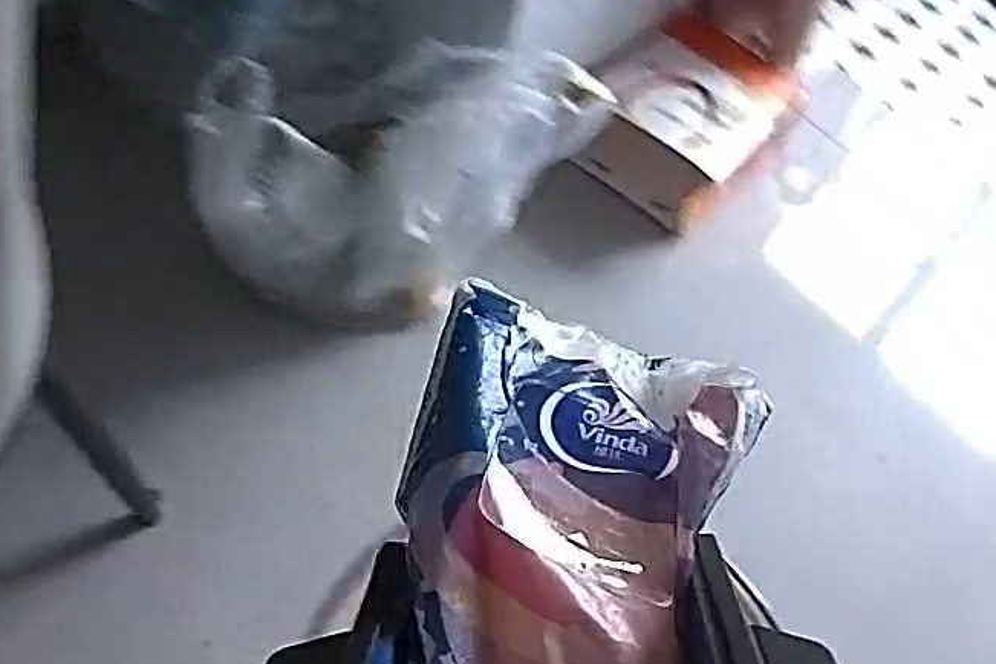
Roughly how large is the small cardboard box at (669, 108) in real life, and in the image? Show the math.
Physical span ~ 21.7 cm
Edges: (610, 67), (752, 167)
Apparent span = sqrt((752 - 610)**2 + (167 - 67)**2) = 174 px
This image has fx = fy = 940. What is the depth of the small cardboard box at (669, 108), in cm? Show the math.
Depth = focal length * physical span / apparent span = 940 * 21.7 / 174 = 117.2 cm
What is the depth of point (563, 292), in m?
1.068
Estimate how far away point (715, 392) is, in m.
0.126
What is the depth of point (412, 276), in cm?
94.6
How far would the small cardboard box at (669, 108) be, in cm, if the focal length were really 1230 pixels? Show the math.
Depth = focal length * physical span / apparent span = 1230 * 21.7 / 174 = 153.4 cm
